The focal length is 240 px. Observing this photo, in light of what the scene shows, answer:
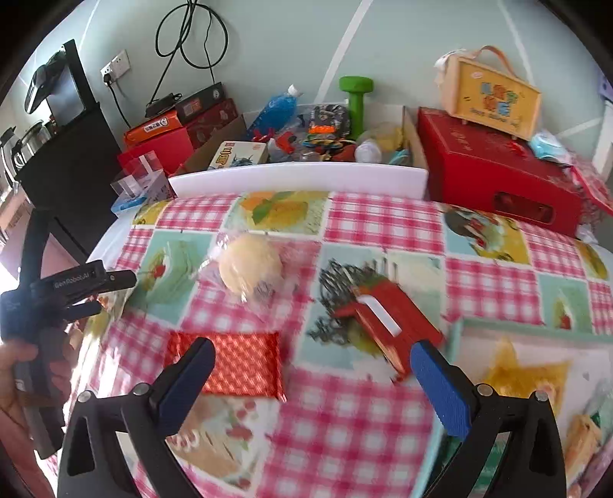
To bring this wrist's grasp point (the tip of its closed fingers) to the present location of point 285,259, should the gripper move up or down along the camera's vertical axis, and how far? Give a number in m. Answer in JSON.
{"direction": "up", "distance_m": 0.047}

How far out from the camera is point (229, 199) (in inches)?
11.24

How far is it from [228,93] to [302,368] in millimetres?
636

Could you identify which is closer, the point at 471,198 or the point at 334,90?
the point at 471,198

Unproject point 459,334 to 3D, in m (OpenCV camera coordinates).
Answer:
(0.107, 0.046, 0.140)

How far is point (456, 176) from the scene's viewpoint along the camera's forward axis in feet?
0.877

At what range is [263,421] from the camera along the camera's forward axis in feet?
0.496

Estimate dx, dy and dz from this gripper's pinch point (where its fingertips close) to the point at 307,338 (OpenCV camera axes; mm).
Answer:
(-3, 19, 58)

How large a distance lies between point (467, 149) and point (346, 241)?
0.819 ft

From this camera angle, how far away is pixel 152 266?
0.849 feet

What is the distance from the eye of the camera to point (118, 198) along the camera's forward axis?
42.6 cm

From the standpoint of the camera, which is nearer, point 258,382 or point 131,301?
point 258,382

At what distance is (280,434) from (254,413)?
0.026 m

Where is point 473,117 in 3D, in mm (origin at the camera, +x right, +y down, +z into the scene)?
(309, -290, 294)

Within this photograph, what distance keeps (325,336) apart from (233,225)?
6.40 inches

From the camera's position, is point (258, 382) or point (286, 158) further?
point (286, 158)

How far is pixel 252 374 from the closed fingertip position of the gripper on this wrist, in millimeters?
71

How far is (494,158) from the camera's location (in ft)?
0.801

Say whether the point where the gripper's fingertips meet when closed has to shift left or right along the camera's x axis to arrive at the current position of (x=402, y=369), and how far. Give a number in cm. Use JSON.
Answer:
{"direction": "right", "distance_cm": 6.2}

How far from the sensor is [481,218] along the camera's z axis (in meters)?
0.219

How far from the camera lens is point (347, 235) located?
230mm

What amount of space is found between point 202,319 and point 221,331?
27 millimetres

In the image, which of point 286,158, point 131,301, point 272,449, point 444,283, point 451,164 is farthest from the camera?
point 286,158

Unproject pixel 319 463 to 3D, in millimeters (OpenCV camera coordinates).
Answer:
(7, 140, 129)

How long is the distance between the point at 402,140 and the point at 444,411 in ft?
1.547

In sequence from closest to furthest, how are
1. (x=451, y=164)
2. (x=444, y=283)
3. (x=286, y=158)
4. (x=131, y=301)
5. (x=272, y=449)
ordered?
(x=272, y=449)
(x=444, y=283)
(x=131, y=301)
(x=451, y=164)
(x=286, y=158)

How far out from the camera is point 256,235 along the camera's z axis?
198mm
